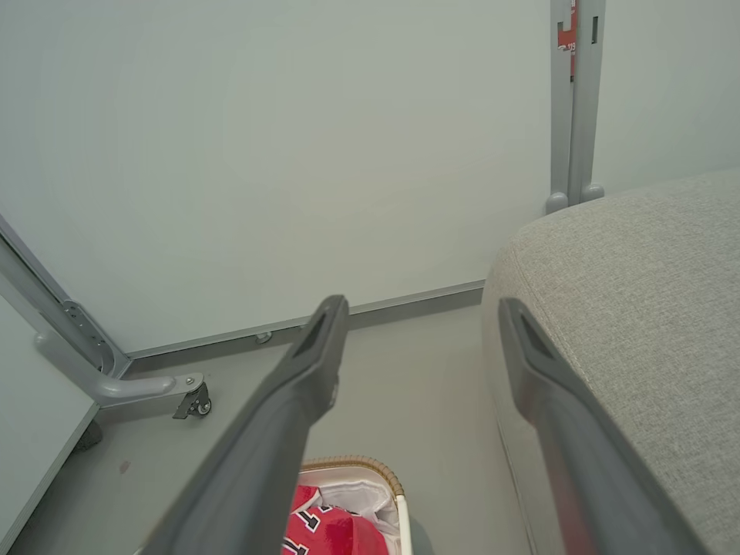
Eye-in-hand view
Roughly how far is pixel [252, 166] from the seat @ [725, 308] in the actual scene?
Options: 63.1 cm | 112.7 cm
63.1 cm
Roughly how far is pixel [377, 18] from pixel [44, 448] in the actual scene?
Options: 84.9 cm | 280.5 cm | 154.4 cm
84.9 cm
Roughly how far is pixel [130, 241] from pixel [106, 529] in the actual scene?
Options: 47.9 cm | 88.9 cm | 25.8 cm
47.9 cm
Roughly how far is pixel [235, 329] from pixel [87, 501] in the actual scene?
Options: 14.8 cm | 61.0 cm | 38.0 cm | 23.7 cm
38.0 cm
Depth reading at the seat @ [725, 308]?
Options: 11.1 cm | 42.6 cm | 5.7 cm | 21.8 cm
21.8 cm
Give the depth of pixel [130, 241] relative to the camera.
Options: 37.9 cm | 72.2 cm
72.2 cm
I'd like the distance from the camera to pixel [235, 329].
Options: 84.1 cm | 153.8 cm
84.1 cm
